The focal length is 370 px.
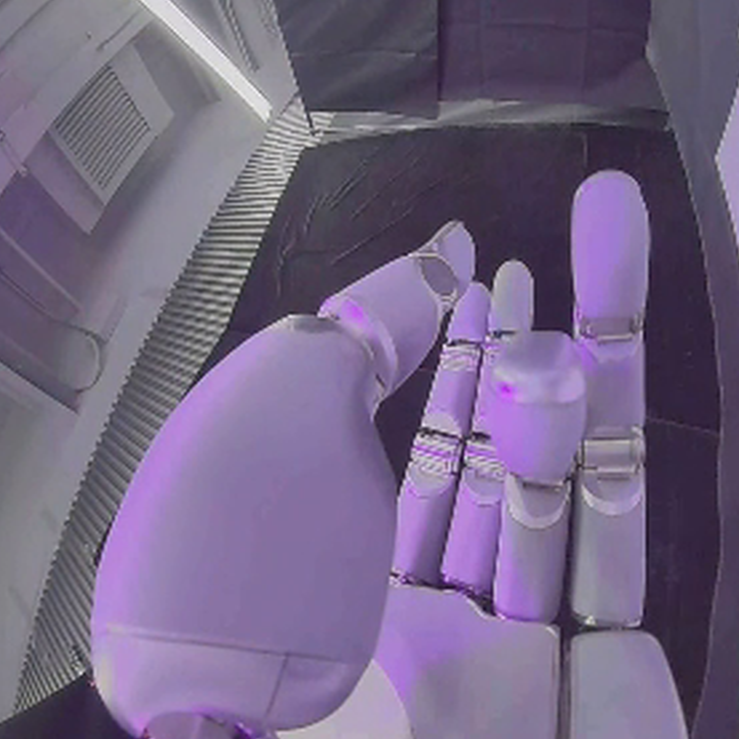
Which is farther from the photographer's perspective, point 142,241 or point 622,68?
point 142,241

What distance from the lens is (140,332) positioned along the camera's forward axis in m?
1.343

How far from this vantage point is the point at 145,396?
1178 mm

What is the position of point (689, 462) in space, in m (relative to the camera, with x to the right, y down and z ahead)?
(0.645, 0.150, 0.553)

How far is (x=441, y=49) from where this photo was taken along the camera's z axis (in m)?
1.044

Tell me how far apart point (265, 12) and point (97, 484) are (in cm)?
246.6

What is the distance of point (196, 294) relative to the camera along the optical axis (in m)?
1.318

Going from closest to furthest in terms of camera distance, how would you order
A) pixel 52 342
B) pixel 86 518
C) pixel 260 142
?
pixel 86 518 → pixel 52 342 → pixel 260 142

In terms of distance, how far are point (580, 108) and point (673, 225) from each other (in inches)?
18.22

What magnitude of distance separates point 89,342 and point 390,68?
1563 mm

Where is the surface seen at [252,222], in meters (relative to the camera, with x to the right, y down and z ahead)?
(-0.476, -0.479, 1.387)

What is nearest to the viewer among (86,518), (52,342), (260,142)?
(86,518)

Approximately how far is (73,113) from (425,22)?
5.382ft

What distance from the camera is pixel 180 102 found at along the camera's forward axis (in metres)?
1.819

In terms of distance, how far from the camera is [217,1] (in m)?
1.942

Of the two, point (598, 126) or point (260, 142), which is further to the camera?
point (260, 142)

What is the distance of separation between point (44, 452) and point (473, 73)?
2067mm

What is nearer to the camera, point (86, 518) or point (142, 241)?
point (86, 518)

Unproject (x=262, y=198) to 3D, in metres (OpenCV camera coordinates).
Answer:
(-0.454, -0.585, 1.447)

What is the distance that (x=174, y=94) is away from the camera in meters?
1.777

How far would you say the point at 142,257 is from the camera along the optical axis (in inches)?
58.69

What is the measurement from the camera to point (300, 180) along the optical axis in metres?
1.374

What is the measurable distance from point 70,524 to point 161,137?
169.4 cm
